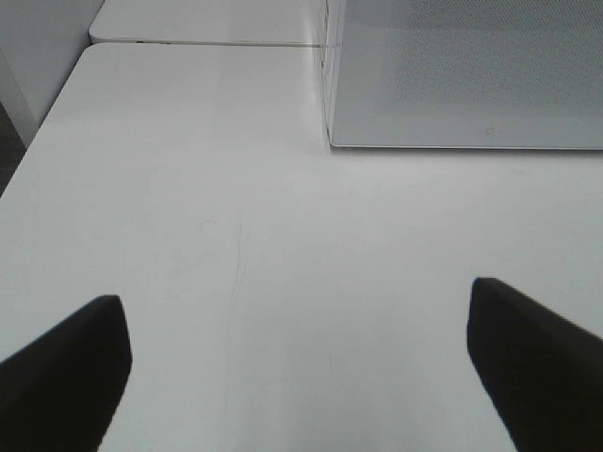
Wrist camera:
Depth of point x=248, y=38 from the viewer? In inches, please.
28.0
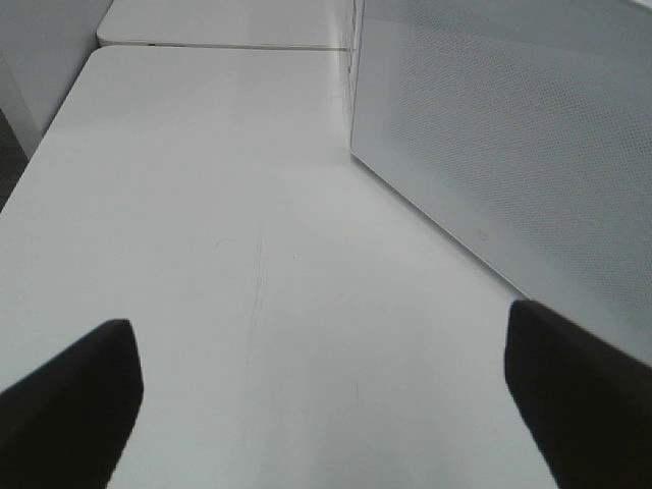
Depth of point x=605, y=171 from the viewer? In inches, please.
12.3
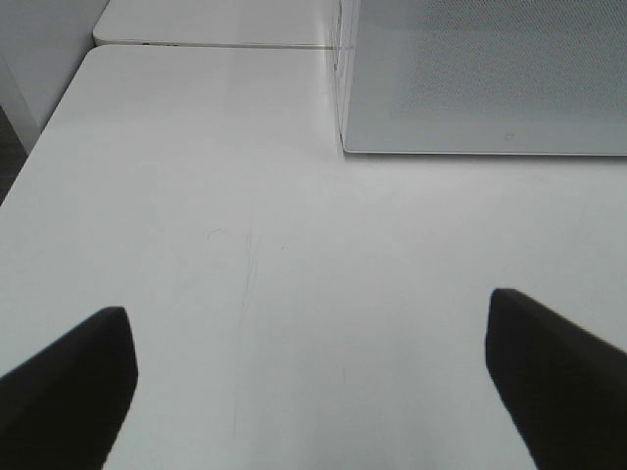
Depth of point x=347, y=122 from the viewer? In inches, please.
19.8
